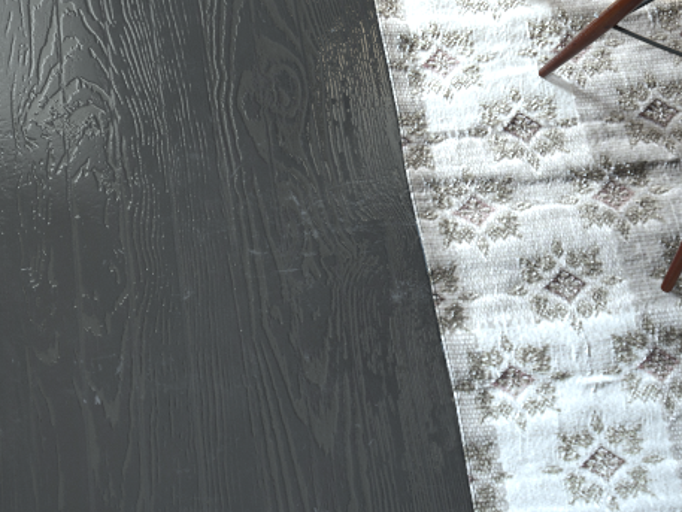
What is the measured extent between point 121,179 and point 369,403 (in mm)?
506

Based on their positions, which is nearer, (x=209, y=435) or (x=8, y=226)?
(x=209, y=435)

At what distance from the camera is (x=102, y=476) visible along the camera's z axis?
1.75 m

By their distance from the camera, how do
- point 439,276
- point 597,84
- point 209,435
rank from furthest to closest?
point 597,84 → point 439,276 → point 209,435

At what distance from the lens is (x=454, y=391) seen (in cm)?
182

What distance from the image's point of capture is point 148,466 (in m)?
1.76

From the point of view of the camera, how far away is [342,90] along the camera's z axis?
80.9 inches

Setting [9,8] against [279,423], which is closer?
[279,423]

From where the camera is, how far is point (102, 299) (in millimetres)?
1875

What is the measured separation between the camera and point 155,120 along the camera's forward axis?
6.62ft

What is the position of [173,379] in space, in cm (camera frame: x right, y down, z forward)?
(-23, 17, 182)

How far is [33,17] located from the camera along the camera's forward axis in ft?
6.89

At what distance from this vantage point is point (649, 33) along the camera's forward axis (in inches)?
83.4

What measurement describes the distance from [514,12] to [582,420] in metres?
0.67

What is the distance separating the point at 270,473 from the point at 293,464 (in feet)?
0.11

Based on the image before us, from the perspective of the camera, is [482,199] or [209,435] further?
[482,199]

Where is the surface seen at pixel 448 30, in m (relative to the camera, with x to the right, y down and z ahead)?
(0.16, -0.35, 2.10)

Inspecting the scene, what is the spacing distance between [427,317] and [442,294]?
38 millimetres

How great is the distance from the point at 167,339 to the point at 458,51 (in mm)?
647

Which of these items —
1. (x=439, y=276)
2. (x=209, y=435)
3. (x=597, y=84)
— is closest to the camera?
(x=209, y=435)

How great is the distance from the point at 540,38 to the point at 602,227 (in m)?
0.34

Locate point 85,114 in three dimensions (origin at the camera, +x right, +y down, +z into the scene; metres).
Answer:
(-0.39, -0.22, 2.02)

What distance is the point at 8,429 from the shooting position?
1778mm
